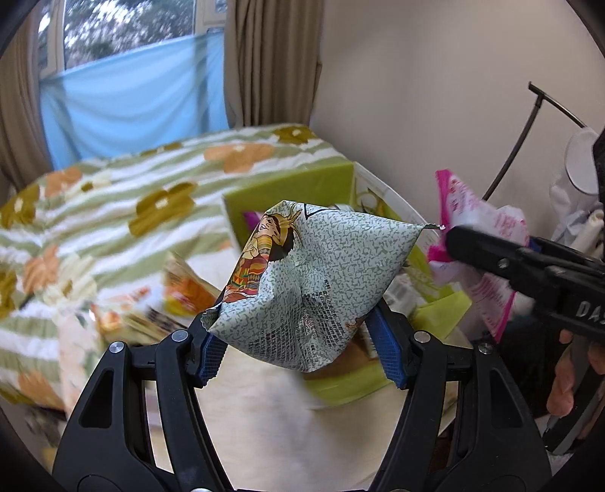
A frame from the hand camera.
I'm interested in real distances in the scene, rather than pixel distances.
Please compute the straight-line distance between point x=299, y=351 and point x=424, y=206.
95.1 cm.

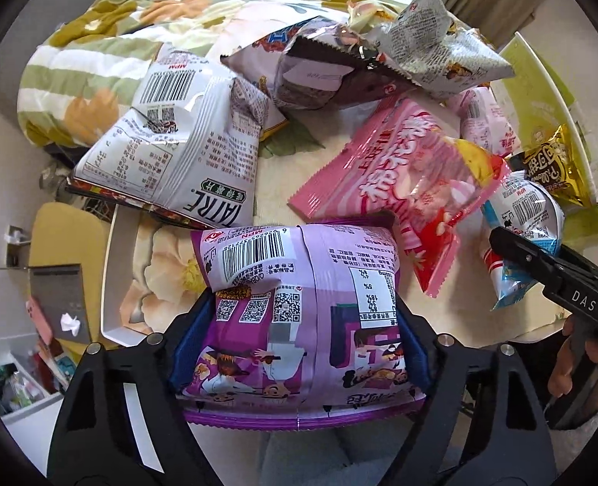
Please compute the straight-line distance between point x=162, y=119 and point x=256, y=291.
10.2 cm.

